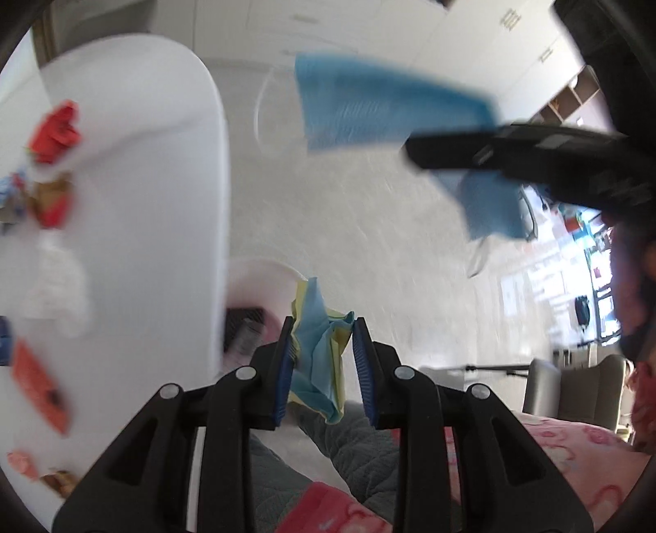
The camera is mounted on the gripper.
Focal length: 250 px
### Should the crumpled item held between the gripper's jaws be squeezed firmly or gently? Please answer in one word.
Gently

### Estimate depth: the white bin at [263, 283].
48.0 cm

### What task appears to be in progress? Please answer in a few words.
Clearing litter into a bin

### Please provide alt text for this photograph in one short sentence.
A black gripper holds a crumpled blue and yellow item beside a white table scattered with small colourful pieces.

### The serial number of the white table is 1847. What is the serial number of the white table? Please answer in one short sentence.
The serial number of the white table is 1847.

